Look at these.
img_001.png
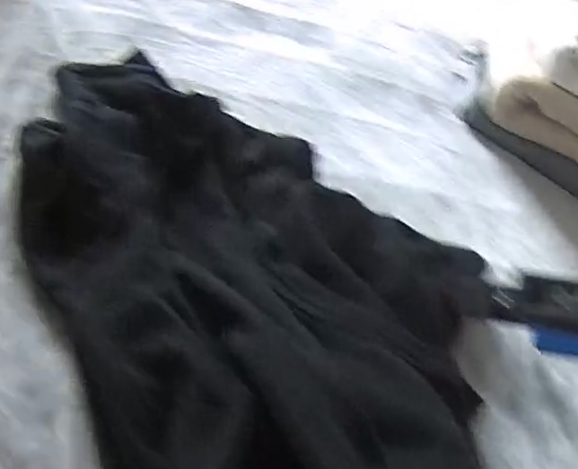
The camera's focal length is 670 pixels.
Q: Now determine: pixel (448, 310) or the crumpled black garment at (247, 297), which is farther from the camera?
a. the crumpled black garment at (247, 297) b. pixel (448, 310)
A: b
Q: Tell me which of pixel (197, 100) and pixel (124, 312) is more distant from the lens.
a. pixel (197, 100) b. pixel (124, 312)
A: a
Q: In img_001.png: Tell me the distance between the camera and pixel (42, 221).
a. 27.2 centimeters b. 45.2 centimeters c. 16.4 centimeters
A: a
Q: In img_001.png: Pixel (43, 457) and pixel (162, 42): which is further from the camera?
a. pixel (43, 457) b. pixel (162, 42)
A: b
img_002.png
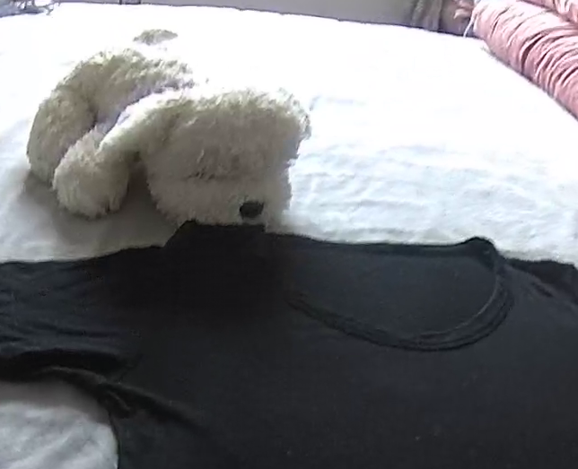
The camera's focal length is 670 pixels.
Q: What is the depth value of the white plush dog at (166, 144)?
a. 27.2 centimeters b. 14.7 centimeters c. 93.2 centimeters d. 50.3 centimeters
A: d
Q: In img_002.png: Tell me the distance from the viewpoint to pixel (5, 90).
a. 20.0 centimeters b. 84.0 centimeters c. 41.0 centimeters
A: b
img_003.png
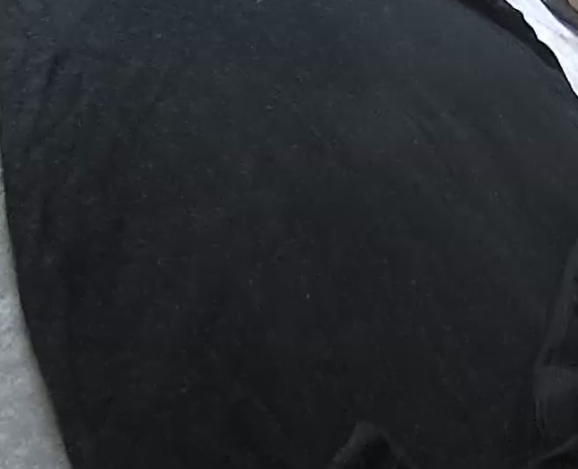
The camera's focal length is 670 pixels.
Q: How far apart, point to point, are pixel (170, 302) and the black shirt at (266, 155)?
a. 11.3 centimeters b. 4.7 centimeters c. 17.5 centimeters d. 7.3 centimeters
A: d
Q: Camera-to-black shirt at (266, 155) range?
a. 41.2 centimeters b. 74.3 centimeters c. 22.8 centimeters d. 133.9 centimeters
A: c
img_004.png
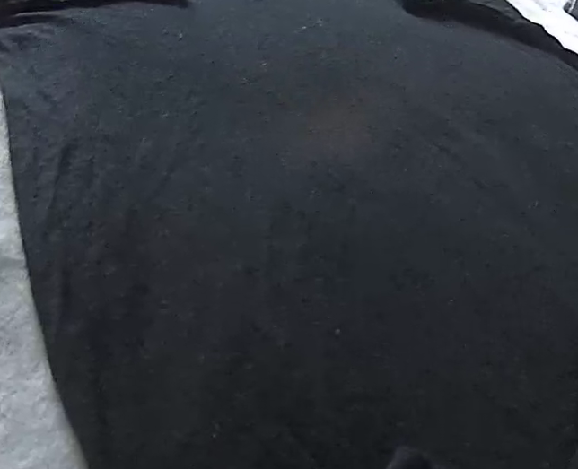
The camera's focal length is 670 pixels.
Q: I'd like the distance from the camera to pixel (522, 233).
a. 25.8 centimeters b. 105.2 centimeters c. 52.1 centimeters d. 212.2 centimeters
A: a
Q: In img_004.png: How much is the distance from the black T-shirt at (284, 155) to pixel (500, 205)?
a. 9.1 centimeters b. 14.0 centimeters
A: a
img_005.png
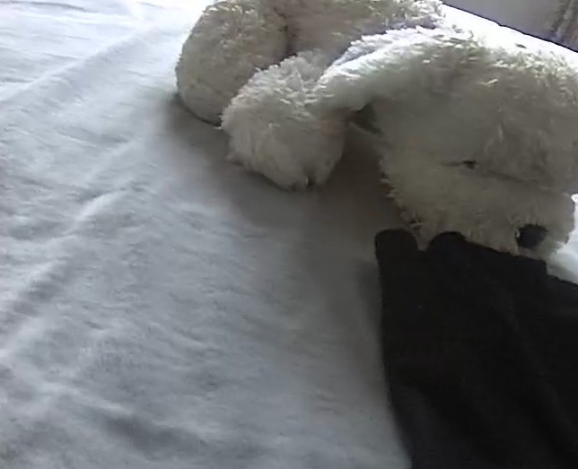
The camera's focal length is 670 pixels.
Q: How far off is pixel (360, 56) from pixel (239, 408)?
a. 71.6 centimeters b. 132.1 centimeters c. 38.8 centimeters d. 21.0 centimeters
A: d
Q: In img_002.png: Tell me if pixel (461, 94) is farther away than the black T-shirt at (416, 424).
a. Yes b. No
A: a
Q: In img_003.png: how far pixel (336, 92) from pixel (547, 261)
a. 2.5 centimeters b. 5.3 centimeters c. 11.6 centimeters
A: c
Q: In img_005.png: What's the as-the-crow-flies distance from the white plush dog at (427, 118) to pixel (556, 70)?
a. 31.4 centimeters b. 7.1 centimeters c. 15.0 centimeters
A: b
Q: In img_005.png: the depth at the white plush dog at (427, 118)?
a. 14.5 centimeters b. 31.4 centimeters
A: b
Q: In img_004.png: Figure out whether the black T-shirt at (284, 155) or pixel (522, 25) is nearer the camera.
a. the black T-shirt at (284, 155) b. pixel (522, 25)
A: a
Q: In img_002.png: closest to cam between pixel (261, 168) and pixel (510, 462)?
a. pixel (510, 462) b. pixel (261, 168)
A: a
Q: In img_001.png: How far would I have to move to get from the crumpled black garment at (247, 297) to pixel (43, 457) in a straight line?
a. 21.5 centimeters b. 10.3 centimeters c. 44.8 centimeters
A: b
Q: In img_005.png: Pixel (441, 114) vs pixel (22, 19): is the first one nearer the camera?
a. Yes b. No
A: a
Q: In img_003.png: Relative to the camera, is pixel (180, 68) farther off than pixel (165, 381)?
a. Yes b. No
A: a
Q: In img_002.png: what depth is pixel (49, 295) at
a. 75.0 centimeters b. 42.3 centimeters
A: b
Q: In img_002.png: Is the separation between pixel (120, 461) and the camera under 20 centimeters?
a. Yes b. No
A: b
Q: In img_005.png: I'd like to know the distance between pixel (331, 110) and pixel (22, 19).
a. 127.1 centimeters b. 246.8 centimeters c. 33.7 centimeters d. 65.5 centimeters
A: c
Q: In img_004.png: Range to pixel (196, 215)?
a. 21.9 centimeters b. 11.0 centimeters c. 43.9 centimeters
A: a
